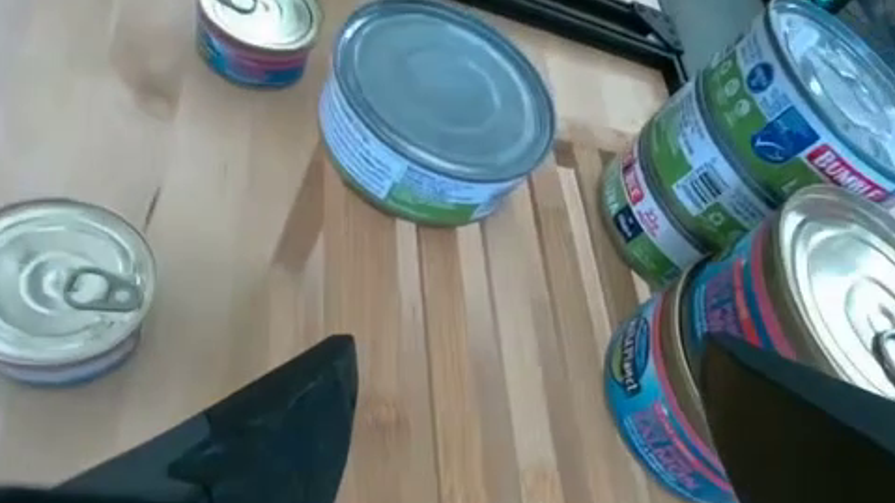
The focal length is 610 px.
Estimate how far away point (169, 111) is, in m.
0.40
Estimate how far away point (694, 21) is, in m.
2.78
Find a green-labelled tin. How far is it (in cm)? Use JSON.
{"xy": [813, 111], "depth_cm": 18.6}
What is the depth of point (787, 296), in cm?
15.7
